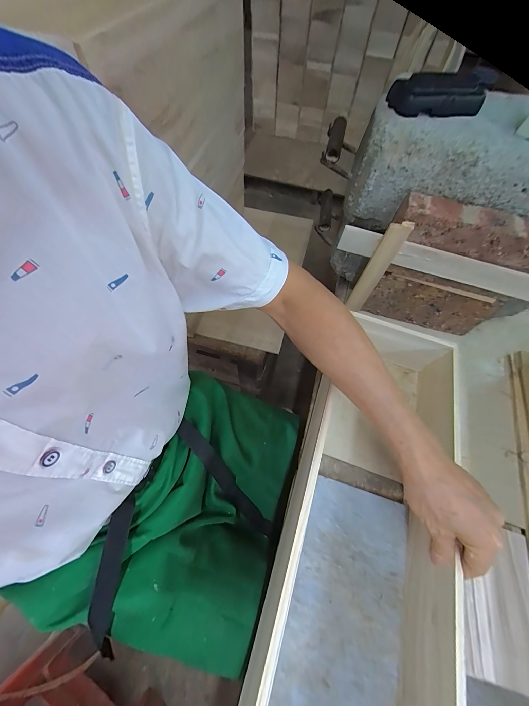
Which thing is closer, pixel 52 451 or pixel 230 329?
pixel 52 451

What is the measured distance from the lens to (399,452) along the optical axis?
0.256m

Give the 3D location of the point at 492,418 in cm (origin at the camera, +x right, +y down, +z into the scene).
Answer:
(37.4, 10.7, 42.8)

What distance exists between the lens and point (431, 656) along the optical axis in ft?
0.918

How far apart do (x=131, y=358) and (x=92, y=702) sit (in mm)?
921

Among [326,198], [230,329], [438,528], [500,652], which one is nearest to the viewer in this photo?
[438,528]

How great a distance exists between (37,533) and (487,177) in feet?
1.851

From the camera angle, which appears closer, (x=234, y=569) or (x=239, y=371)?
(x=234, y=569)

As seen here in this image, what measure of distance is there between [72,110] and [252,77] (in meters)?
2.578

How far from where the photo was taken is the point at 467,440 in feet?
1.402

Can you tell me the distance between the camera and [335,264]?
1.618 feet

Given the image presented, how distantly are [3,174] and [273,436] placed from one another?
44.7 centimetres

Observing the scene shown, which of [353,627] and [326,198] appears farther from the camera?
[326,198]

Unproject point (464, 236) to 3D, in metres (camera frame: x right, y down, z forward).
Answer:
(0.250, -0.145, 0.326)

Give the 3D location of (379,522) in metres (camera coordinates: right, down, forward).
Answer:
(0.153, 0.226, 0.349)

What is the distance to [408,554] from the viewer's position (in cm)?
33.4

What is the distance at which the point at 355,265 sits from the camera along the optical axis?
477 mm

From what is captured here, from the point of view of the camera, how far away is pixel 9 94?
129 millimetres

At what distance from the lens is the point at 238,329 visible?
737 mm

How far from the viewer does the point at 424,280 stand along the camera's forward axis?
40.0 cm

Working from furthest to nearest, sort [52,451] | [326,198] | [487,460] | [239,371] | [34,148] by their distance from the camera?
1. [239,371]
2. [326,198]
3. [487,460]
4. [52,451]
5. [34,148]

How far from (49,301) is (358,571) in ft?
1.381

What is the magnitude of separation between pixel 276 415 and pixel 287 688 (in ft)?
1.082
